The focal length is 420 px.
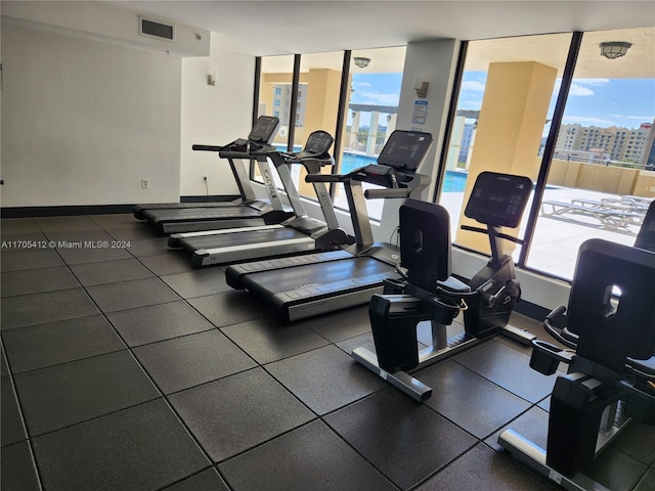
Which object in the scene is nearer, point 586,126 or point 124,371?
point 124,371

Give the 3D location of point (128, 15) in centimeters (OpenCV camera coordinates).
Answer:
(-245, -283, 521)

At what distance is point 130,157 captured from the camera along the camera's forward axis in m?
6.17

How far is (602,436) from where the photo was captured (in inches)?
91.5

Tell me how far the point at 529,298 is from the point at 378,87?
391 cm

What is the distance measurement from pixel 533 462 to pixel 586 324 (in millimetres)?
760

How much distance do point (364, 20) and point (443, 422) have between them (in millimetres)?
3847

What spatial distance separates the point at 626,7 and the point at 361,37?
278cm

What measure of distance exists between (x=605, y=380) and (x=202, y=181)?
6.75m

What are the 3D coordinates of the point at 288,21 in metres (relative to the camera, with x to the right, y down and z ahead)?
(-0.44, -2.52, 4.77)

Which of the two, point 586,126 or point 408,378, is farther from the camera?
point 586,126

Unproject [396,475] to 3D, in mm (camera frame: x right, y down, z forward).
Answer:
(329, 1093, 2014)

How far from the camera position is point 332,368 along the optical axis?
2.85 metres

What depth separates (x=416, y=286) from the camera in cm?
270

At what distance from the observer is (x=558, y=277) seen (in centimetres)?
399

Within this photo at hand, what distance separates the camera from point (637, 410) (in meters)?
1.84

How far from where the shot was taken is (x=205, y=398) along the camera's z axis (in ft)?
7.97

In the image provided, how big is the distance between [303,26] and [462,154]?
8.02 ft

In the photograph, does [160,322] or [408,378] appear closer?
[408,378]

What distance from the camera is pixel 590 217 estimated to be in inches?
171

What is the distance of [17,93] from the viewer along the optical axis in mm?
5266

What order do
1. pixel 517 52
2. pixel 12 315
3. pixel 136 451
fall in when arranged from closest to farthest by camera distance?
1. pixel 136 451
2. pixel 12 315
3. pixel 517 52

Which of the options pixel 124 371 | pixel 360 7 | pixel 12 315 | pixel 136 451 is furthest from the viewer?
pixel 360 7
